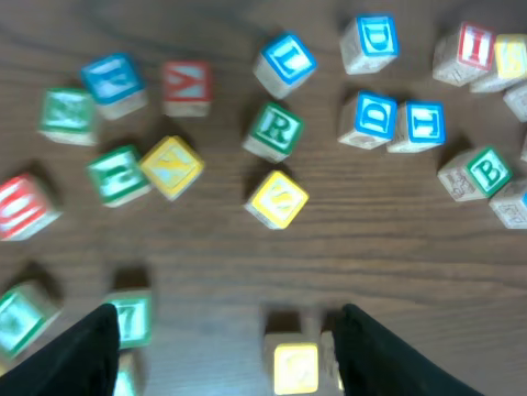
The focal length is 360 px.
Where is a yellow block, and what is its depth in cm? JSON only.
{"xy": [171, 164], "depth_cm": 23.7}
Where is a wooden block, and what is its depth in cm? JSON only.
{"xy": [286, 64], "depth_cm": 25.6}
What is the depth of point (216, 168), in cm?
27.2
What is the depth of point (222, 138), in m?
0.276
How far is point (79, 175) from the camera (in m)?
0.258
